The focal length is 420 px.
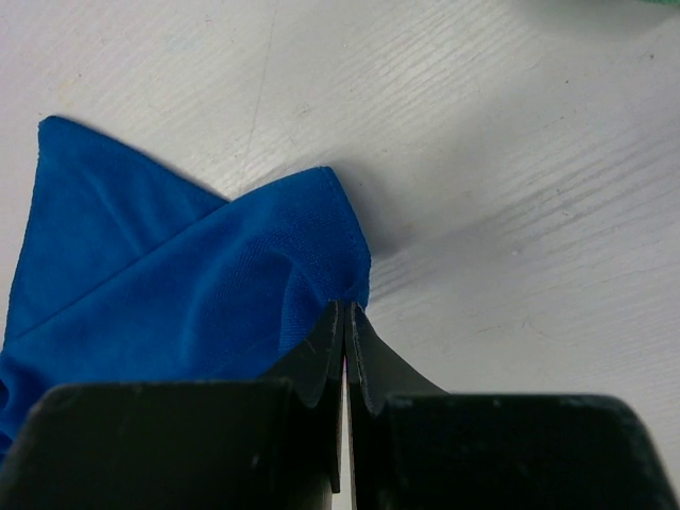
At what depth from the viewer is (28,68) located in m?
0.205

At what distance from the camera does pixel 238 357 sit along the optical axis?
0.230 meters

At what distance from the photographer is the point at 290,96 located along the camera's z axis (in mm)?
176

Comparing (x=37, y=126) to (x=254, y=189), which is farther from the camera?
(x=37, y=126)

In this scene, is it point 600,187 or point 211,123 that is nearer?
point 600,187

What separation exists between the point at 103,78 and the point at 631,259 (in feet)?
0.805

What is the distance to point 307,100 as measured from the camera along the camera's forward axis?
17.4 cm

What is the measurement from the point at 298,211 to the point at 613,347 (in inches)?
5.78

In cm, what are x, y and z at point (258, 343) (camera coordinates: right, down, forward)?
(-4.8, 4.4, 22.4)

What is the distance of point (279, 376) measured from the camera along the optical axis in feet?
0.267

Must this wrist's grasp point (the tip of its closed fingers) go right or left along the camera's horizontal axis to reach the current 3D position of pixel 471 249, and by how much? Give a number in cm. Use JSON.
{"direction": "right", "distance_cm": 5.3}

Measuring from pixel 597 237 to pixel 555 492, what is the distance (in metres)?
0.159

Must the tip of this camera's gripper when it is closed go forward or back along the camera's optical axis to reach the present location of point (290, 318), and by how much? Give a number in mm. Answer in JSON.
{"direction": "forward", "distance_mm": 49}

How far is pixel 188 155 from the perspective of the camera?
19.8 cm

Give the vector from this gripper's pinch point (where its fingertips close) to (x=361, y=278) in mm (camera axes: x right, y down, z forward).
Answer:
(7, -10, 33)

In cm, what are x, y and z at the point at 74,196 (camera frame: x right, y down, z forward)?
(-14.6, -3.5, 22.1)

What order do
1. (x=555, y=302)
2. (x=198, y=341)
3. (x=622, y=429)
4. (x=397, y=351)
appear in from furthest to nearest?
1. (x=198, y=341)
2. (x=397, y=351)
3. (x=555, y=302)
4. (x=622, y=429)

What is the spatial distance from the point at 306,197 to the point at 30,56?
0.157 m

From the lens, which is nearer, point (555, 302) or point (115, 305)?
point (555, 302)

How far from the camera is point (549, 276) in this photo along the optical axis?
0.173 metres

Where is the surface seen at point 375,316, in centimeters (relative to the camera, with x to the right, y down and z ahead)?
(1.3, 2.6, 20.1)

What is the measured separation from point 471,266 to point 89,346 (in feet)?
0.754

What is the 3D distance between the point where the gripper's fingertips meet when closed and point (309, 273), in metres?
0.041

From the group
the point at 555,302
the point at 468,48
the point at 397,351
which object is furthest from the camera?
the point at 397,351

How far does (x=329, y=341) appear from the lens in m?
0.103

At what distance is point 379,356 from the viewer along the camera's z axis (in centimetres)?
9.3

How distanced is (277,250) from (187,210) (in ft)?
0.175
